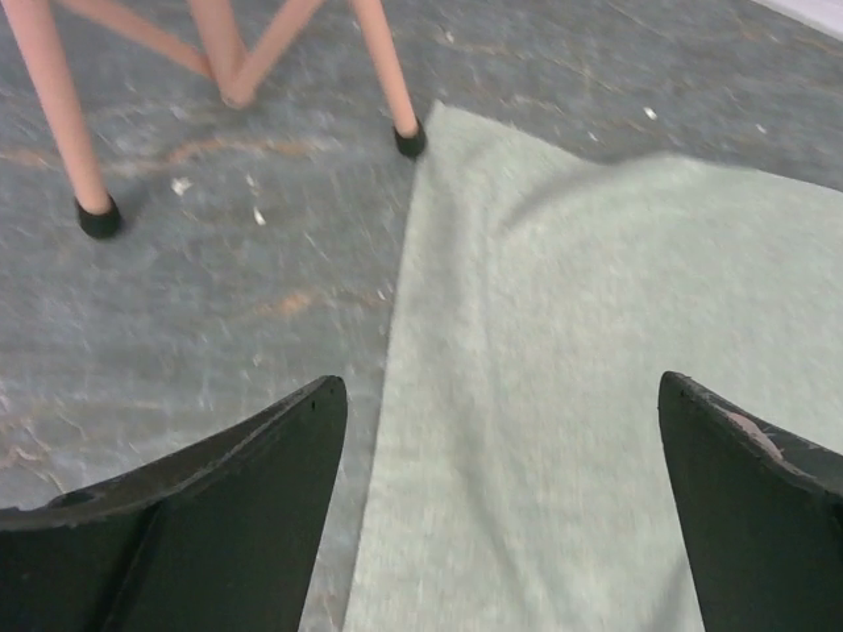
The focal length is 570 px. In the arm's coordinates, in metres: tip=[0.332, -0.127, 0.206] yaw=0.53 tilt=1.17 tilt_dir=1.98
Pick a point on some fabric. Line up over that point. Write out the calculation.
Fabric: pixel (597, 277)
Spot straight below the gripper: (413, 437)
Offset right in the image: about 0.120 m
Offset up in the image: about 0.107 m
Image right, in the arm's axes = (cos(yaw), sin(yaw)) = (cos(0.53), sin(0.53)) = (0.863, 0.506)
Image up, in the arm's axes = (-sin(yaw), cos(yaw)) = (-0.506, 0.863)
Move = offset right * image right + offset up * image up = 0.120 * (0.863, 0.506) + 0.107 * (-0.506, 0.863) = (0.049, 0.153) m
Target = tip + move = (0.332, -0.127) + (0.049, 0.153) = (0.381, 0.026) m
Distance to move = sqrt(0.049^2 + 0.153^2) = 0.161 m
Lined up before moving (within 0.02 m)? 0.161 >= 0.02, so no
